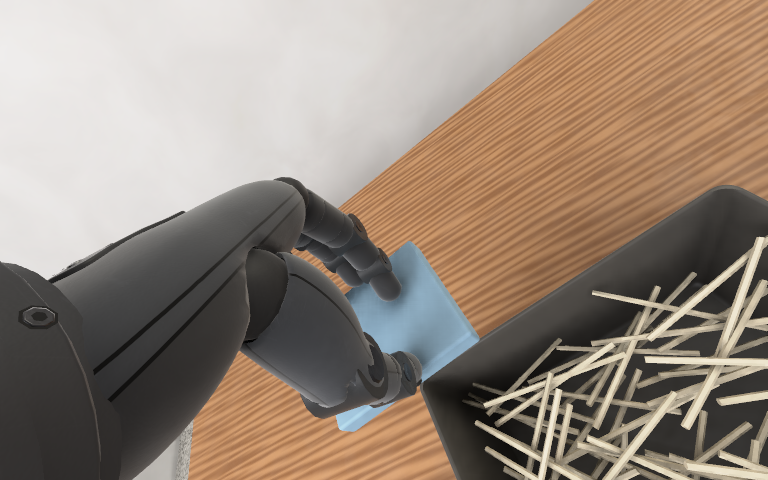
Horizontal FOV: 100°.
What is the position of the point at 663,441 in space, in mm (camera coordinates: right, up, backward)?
(324, -234, -378)

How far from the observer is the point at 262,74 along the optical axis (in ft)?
3.746

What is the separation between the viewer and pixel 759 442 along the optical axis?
25.9 centimetres

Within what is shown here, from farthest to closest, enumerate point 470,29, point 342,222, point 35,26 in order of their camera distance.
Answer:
point 470,29
point 35,26
point 342,222

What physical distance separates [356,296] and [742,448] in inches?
17.93

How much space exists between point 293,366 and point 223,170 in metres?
1.430

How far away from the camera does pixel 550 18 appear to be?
1313 millimetres

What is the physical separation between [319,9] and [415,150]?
0.613m

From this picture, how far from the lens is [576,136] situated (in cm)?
63.4

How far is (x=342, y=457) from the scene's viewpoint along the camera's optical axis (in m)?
0.595

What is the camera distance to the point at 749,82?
50.8 centimetres

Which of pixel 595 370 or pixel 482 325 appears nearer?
pixel 595 370

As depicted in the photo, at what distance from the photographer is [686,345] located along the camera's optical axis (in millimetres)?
405

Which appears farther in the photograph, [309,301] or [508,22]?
[508,22]

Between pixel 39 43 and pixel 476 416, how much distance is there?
4.718 ft

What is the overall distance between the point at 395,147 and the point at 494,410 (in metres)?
1.300

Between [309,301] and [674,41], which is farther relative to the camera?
[674,41]

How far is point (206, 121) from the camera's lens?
119.0 cm

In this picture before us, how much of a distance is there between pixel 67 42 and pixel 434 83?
3.925 feet

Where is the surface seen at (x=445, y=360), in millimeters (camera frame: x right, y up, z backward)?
(32, -62, -167)

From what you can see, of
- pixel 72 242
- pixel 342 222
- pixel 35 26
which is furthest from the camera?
pixel 72 242

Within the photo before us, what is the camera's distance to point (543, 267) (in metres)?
0.553

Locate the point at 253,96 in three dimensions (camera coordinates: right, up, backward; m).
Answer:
(-0.472, 0.519, -1.180)
